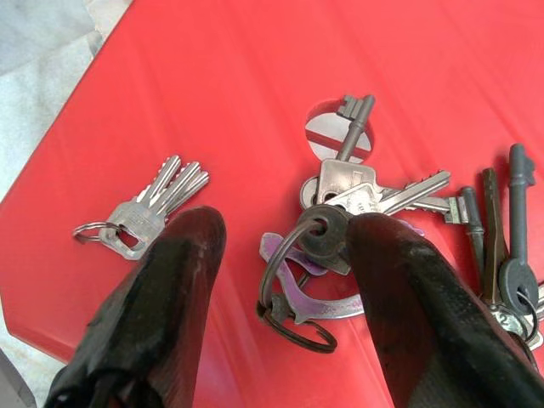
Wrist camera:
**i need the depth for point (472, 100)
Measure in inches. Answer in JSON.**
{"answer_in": 5.8}

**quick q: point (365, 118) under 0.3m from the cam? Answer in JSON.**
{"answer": true}

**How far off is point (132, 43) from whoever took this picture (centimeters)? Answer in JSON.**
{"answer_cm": 17.4}

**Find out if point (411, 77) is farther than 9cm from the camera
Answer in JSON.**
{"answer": true}

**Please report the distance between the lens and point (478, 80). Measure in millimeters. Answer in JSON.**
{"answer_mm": 150}

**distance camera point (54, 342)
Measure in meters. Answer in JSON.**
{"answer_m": 0.130}

